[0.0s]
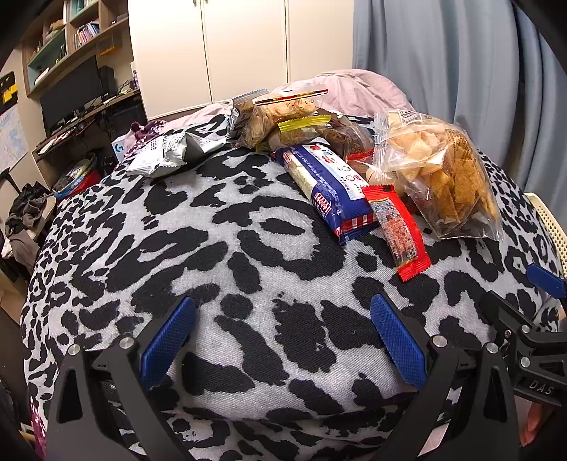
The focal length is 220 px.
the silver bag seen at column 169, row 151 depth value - 17.0 cm
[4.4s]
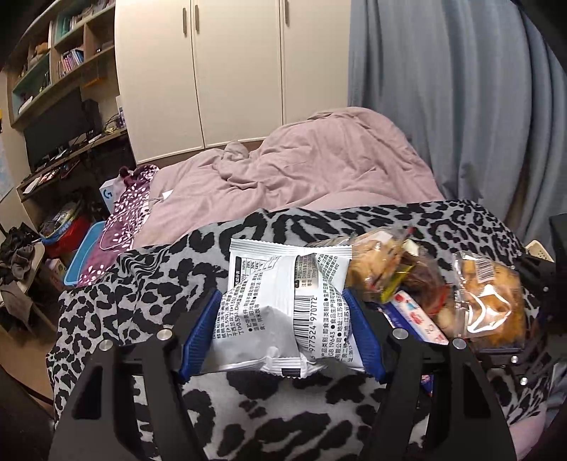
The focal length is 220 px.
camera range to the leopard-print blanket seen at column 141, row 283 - 22.6 cm
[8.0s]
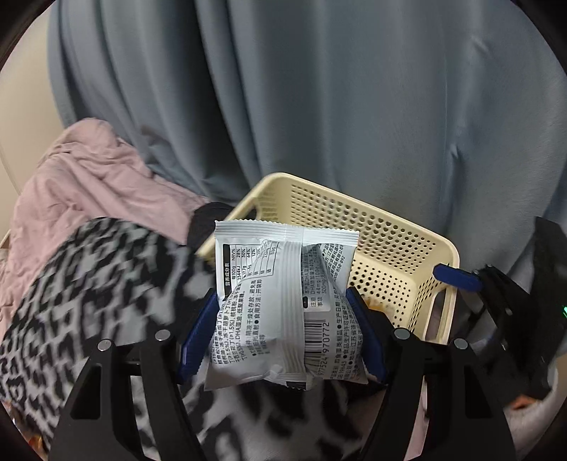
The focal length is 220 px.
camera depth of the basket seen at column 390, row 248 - 29.0 cm
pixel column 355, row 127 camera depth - 25.6 cm
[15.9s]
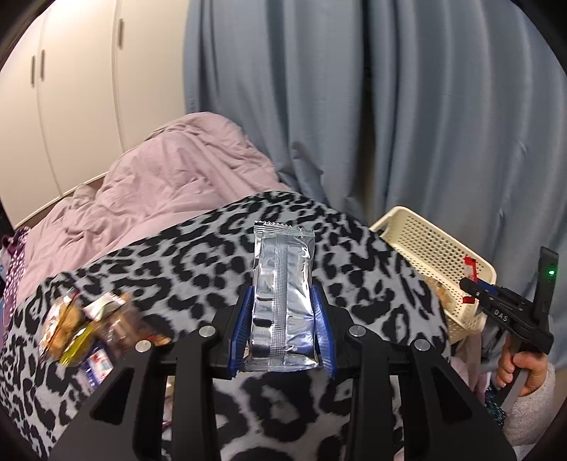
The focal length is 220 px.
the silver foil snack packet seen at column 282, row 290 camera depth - 11.3 cm
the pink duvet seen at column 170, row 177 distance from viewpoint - 64.3 cm
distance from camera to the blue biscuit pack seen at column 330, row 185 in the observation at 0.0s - 15.1 cm
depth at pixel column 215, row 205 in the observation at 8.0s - 40.3 cm
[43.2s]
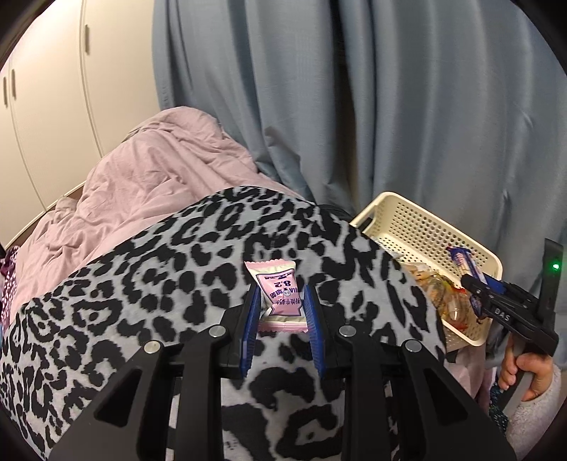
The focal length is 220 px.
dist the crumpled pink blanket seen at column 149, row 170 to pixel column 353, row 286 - 67.0 cm
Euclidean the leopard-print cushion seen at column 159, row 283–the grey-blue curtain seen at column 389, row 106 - 44.0 cm
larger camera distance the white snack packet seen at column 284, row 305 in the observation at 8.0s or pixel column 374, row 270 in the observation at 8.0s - pixel column 374, row 270 in the observation at 8.0s
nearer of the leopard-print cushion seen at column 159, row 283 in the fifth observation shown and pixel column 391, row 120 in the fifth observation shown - the leopard-print cushion seen at column 159, row 283 in the fifth observation shown
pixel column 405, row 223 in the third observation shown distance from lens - 24.7 cm
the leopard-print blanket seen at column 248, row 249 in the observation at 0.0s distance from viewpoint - 14.2 cm
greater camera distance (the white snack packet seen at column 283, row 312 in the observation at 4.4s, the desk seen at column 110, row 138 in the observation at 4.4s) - the desk
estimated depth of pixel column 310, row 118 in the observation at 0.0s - 18.2 cm
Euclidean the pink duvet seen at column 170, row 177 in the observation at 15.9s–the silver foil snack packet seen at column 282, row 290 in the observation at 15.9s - 68.6 cm
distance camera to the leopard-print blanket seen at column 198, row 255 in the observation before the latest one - 27.6 cm
